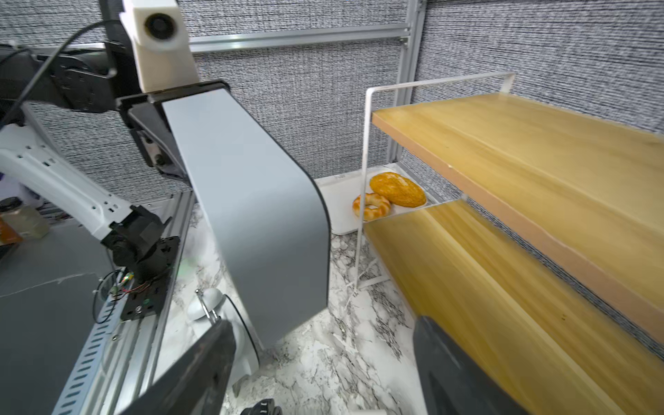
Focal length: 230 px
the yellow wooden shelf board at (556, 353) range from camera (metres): 0.23
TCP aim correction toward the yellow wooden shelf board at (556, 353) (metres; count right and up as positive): [0.23, -0.14]
